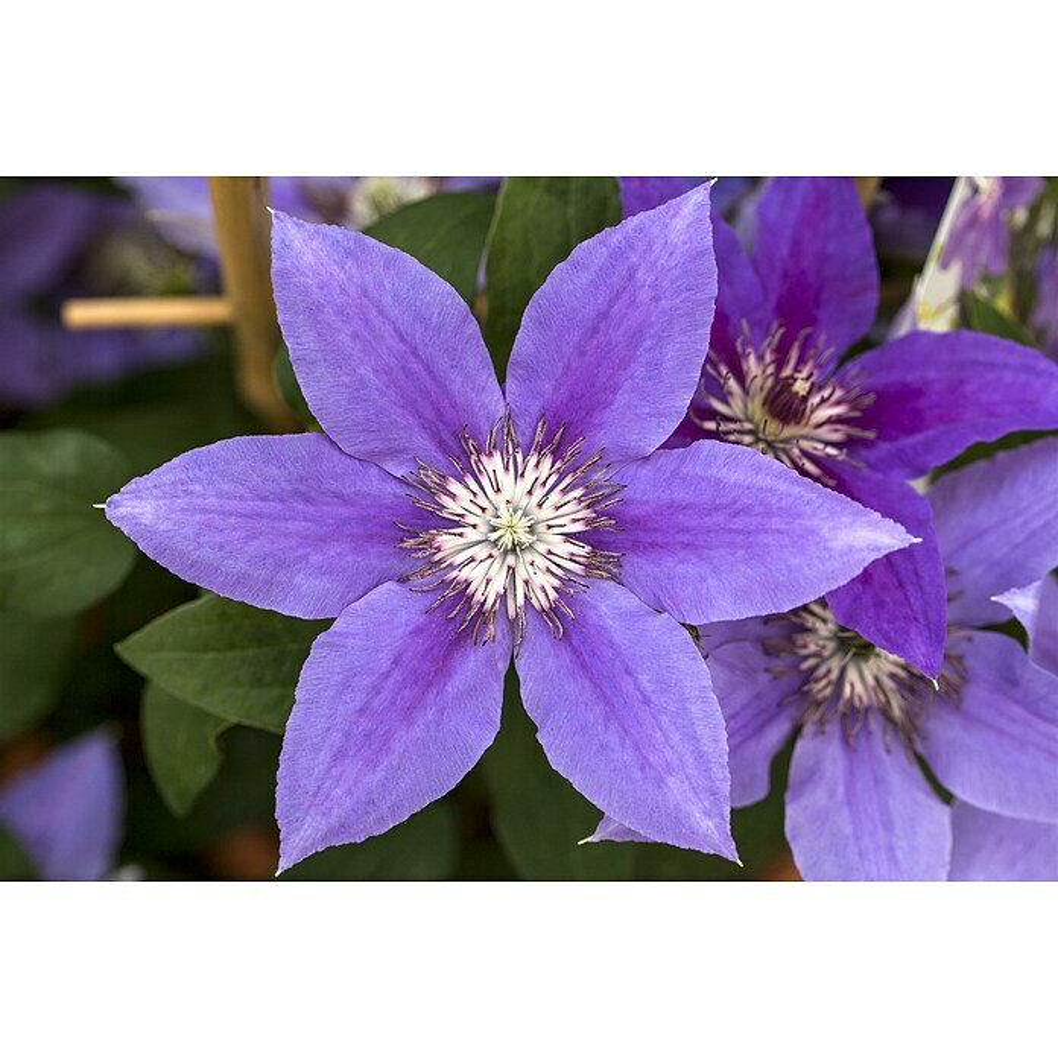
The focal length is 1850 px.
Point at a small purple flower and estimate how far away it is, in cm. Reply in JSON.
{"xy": [502, 529], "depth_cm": 33.4}
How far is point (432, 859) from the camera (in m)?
0.471
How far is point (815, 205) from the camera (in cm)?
36.6
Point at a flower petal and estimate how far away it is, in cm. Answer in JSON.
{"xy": [736, 532], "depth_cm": 32.1}
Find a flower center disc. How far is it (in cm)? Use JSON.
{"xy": [513, 528], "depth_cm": 33.3}
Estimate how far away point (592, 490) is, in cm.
33.3
